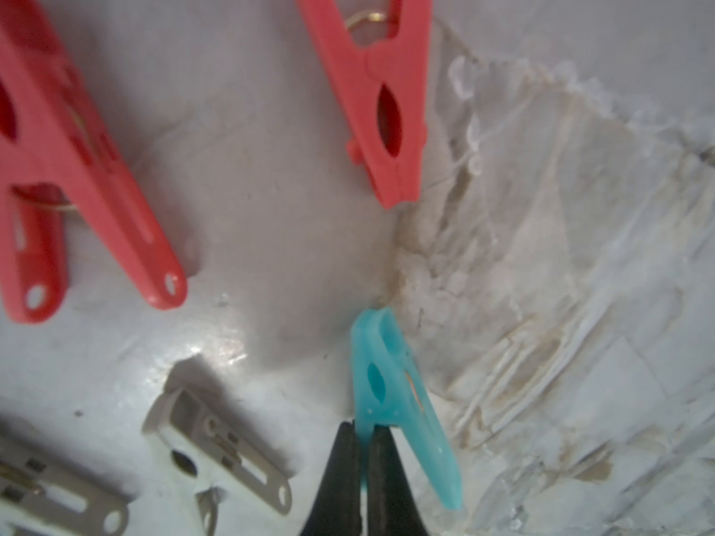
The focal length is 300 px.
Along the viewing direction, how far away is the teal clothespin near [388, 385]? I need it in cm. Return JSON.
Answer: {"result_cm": 8.0}
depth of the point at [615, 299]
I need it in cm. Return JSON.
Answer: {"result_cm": 9.9}
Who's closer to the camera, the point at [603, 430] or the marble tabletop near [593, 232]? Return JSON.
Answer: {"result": "marble tabletop near [593, 232]"}
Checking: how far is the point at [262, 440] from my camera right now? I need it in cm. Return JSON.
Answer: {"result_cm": 10.2}
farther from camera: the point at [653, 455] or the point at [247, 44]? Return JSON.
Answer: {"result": "point at [653, 455]"}
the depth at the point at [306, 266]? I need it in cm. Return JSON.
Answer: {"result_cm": 7.9}
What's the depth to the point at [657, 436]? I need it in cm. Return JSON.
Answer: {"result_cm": 13.7}
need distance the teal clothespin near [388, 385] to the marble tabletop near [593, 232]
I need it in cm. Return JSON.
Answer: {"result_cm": 7.3}
